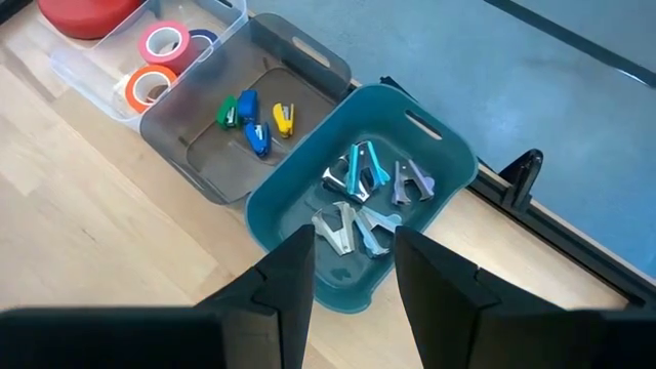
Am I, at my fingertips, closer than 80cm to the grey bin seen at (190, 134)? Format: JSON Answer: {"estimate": true}
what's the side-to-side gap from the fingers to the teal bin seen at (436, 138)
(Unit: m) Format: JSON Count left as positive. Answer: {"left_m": -0.102}
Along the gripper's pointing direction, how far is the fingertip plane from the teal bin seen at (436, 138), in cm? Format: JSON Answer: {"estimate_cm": 24.2}
